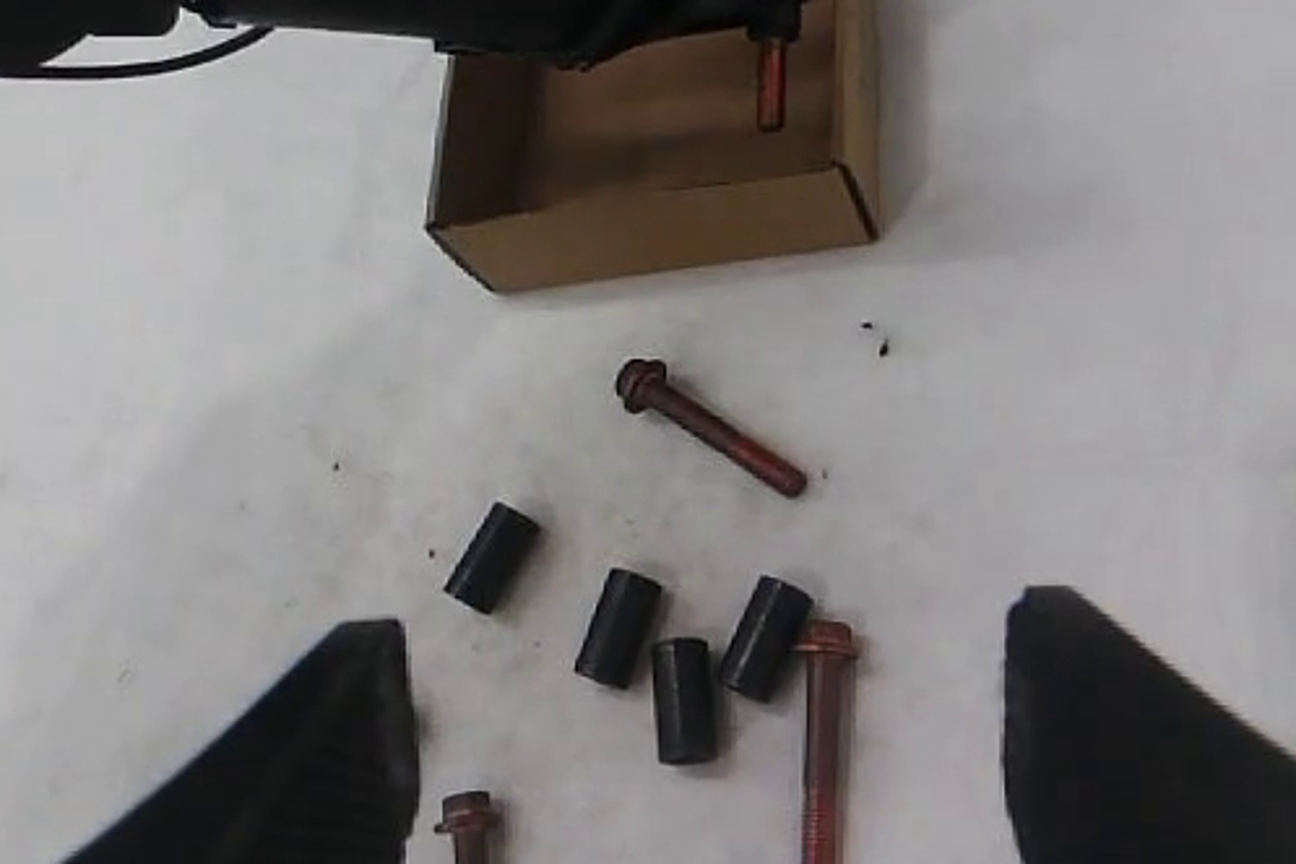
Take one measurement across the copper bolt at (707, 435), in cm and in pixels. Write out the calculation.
Actual size ≈ 7.4 cm
Edge pixels: (622, 368), (786, 496)
Apparent size = √((786 − 622)² + (496 − 368)²) = 208 px
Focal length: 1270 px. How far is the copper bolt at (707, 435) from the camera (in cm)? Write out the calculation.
Distance from the camera = focal length × actual size / apparent size = 1270 × 7.4 / 208 = 45.2 cm
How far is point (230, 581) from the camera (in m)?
0.478
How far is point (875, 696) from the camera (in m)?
0.382
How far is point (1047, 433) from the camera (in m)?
0.397
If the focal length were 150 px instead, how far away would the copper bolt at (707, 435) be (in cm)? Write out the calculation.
Distance from the camera = focal length × actual size / apparent size = 150 × 7.4 / 208 = 5.3 cm
